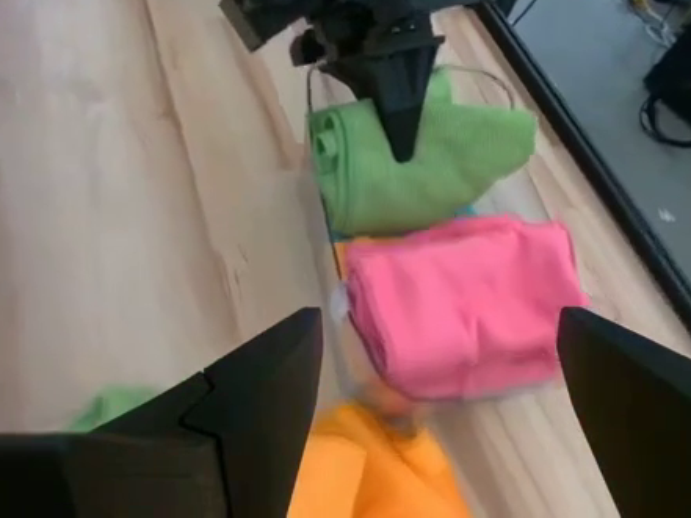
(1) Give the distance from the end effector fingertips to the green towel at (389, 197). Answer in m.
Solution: ~0.222m
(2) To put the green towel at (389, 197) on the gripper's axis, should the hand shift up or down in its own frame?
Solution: down
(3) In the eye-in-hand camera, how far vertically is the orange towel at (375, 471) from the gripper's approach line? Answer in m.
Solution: 0.174m down
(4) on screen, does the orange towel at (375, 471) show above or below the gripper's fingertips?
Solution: below
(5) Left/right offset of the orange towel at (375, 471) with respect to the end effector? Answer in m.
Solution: 0.025m left
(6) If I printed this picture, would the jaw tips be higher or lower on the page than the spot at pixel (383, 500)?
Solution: higher
